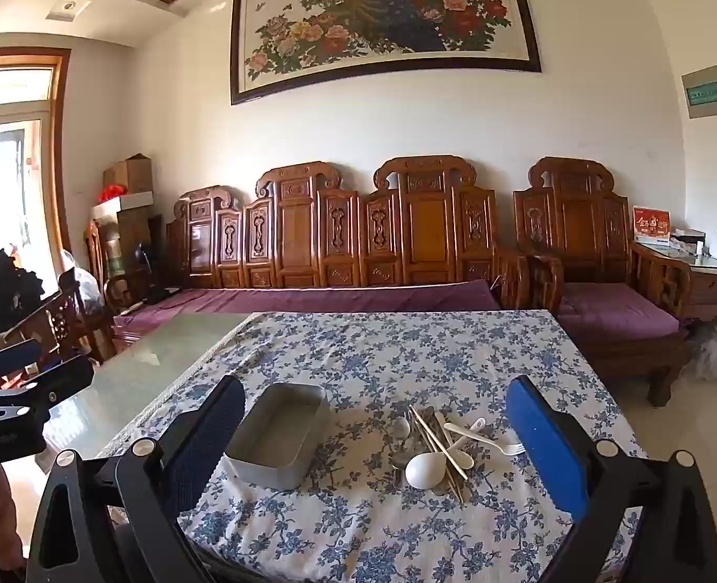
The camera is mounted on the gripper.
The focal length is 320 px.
[request] Tell me the distance from the viewpoint to the white spoon located at (422, 471).
[reply] About 395 mm
[request] does the spot at pixel (388, 102) sit closer to the lens than the white fork located at (487, 441) does
(Y/N)
[reply] N
[request] Would you say the tin located at (278, 435) sits under 1000 mm away from the camera? (Y/N)
[reply] Y
[request] Which lies at a shorter distance from the camera: the spot at pixel (358, 416) or the spot at pixel (439, 293)?
[reply] The spot at pixel (358, 416)
[request] Okay, the spot at pixel (216, 515) versus the spot at pixel (556, 234): which one's closer to the camera?
[reply] The spot at pixel (216, 515)
